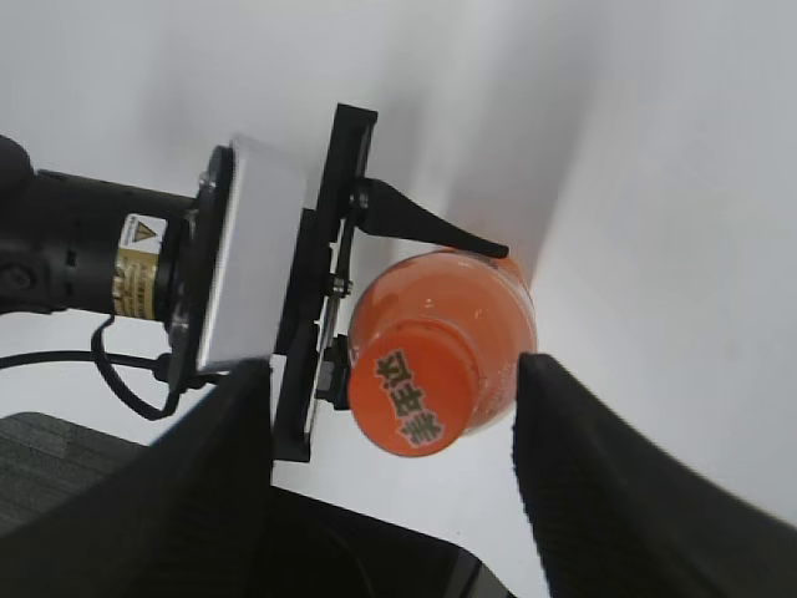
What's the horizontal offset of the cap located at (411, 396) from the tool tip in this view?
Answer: 4 millimeters right
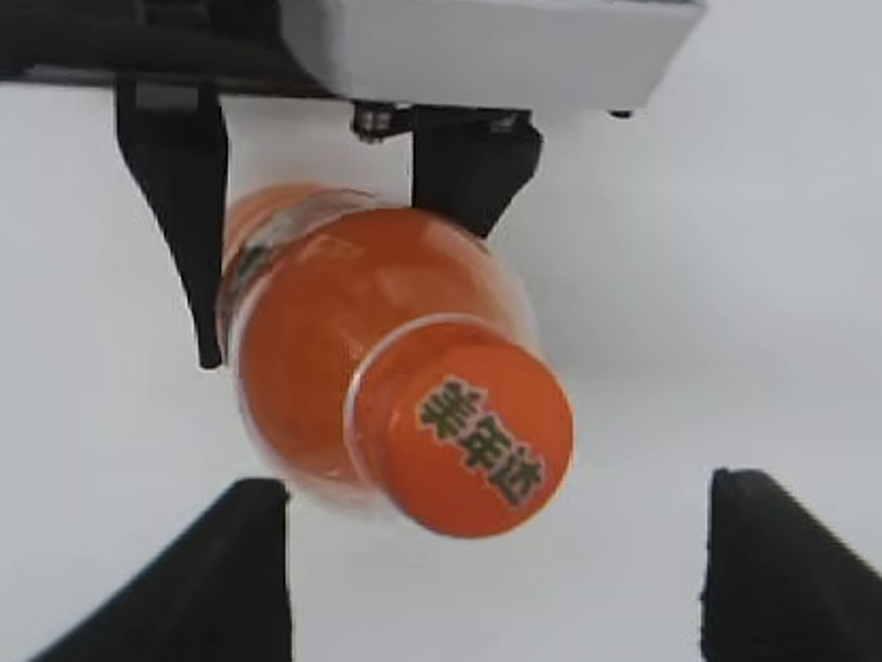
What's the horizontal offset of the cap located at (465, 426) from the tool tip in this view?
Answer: 5 millimeters left
